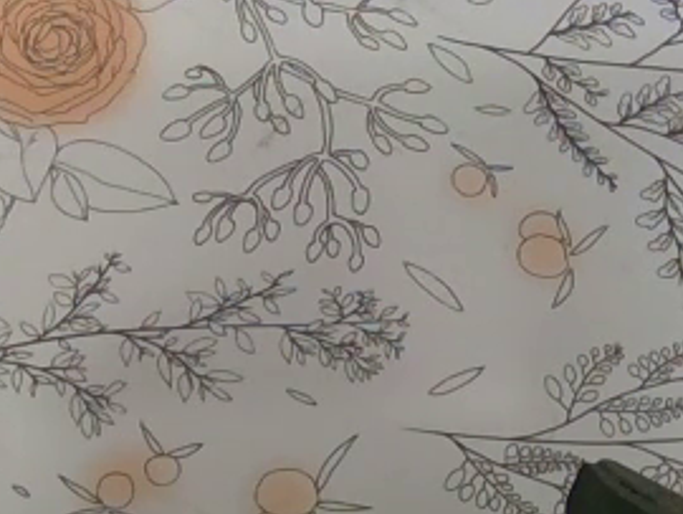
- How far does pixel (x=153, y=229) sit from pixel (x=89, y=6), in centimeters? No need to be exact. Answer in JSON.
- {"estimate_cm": 5}
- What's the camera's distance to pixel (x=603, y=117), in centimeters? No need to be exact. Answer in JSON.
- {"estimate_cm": 20}
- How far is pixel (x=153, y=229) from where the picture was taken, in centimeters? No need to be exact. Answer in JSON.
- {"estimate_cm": 19}
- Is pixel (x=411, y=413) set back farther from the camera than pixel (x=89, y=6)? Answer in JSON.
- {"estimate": false}
